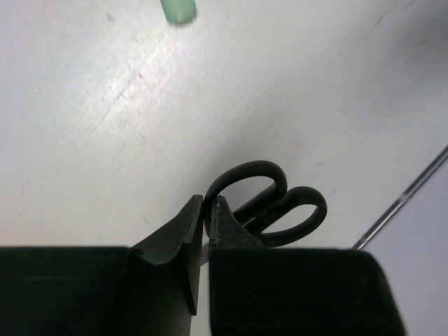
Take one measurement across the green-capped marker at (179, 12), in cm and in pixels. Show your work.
Actual span ~ 2.7 cm
Edge pixels: (164, 12), (195, 12)
Span in pixels = 195 - 164 = 31 px
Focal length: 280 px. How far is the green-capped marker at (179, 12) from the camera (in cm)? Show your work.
Depth = focal length * actual span / span in pixels = 280 * 2.7 / 31 = 24.4 cm
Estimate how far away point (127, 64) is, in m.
0.24
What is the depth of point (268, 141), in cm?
27.5
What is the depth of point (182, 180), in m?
0.27
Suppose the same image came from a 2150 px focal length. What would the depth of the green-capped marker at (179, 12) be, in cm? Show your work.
Depth = focal length * actual span / span in pixels = 2150 * 2.7 / 31 = 187.3 cm
